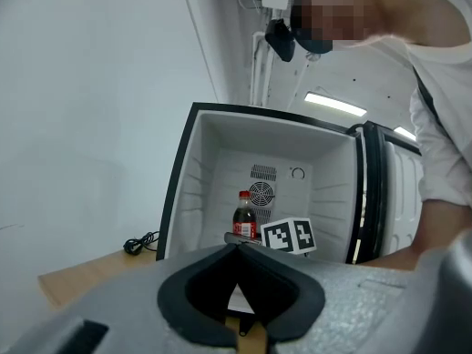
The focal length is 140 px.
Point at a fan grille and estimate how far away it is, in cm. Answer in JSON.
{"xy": [261, 192], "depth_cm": 44.9}
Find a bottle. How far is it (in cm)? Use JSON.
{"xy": [245, 217], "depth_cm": 33.8}
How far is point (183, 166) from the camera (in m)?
0.283
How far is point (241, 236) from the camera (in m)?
0.313
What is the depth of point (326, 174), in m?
0.355
